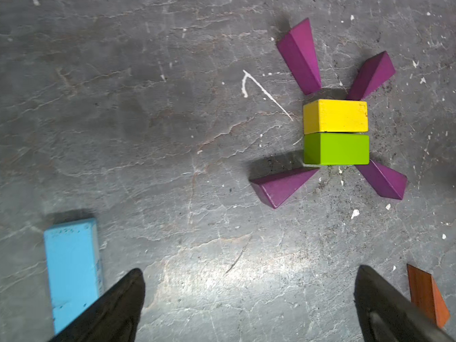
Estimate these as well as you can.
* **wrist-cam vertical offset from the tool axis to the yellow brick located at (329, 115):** up 21 millimeters
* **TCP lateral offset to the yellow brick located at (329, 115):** right 76 millimeters
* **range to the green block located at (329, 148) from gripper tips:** 155 millimeters
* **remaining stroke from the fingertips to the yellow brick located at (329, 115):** 148 millimeters
